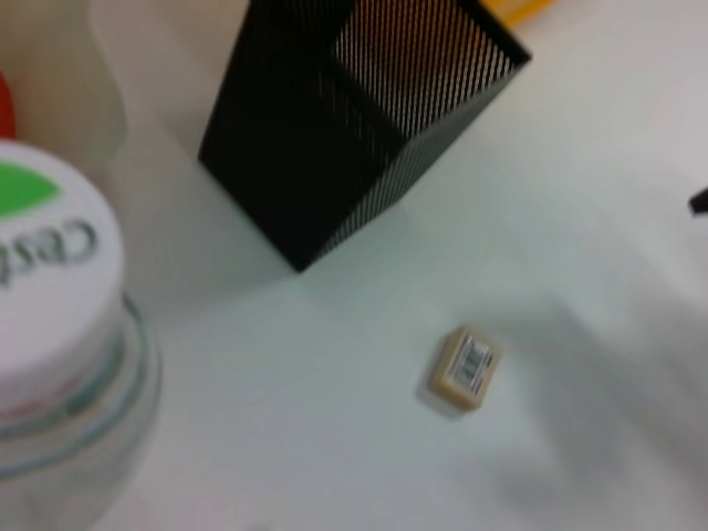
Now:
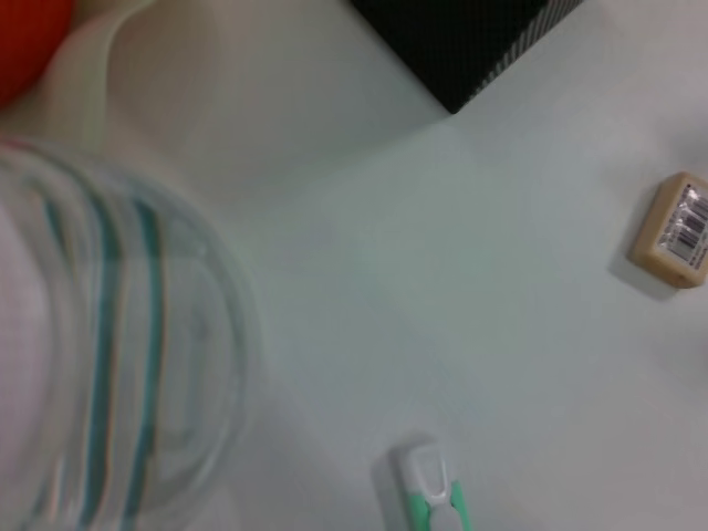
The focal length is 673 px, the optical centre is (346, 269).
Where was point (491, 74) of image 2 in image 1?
[327, 246]
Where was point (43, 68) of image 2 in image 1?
out of view
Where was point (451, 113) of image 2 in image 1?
[298, 272]
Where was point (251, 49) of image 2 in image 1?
[145, 215]
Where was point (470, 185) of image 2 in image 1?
[312, 326]
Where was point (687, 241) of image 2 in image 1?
[468, 373]
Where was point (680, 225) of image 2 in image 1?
[463, 361]
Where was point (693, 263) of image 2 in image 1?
[473, 390]
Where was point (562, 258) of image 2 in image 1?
[380, 385]
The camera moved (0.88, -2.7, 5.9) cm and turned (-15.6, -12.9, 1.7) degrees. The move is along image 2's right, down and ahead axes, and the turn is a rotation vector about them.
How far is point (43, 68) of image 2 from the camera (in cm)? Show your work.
In image 1: out of view, so can't triangulate
Depth: about 19.3 cm
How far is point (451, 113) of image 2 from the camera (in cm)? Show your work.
In image 1: (298, 272)
Lens distortion: small
Corrected for the turn = (298, 272) rotated by (15.6, 12.9, -1.7) degrees = (450, 82)
Parallax in y = 82 - 113 = -31 px
Pixels from centre = 82 - 269 = -187 px
Depth = (focal length * move down - pixels from centre * move ahead) / parallax = (673 * (-2.7) - (-187) * 5.9) / (-31) = (-1817.1 - (-1103.3)) / (-31) = -713.8 / (-31) = 23.0 cm
